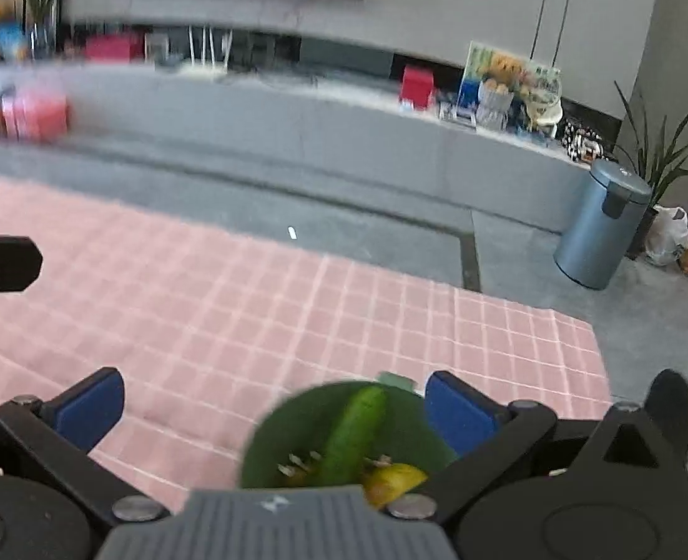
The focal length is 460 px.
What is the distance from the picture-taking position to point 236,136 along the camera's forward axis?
1.740 meters

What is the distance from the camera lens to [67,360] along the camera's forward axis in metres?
0.436

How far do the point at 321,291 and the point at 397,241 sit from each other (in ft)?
3.419

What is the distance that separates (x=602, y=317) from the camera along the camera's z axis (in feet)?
4.929

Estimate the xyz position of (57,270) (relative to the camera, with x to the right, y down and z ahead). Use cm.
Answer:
(-38.4, -0.9, 54.5)

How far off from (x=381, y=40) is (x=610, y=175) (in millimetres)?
1020

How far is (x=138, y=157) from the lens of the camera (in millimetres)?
1818

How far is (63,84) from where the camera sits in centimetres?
166.2

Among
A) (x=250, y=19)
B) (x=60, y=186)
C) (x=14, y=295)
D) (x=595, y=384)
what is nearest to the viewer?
(x=14, y=295)

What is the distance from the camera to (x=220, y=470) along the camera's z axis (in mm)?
384

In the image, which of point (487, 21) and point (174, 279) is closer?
point (174, 279)

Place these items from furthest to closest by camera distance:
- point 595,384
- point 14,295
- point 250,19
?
point 250,19 → point 595,384 → point 14,295

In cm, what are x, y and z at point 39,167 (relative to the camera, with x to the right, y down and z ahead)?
(-127.1, -47.3, 162.8)

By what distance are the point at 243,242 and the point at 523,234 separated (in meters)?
1.499

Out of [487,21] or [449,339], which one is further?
[487,21]

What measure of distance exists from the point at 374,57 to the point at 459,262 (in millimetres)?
892

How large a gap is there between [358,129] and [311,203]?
330 mm

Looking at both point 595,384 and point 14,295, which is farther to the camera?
point 595,384

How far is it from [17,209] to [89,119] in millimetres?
1375

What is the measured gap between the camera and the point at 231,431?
1.384 ft

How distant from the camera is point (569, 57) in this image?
5.289 ft

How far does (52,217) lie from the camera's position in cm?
64.2

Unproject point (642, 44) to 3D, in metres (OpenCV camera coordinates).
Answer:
(1.321, -0.959, 1.506)
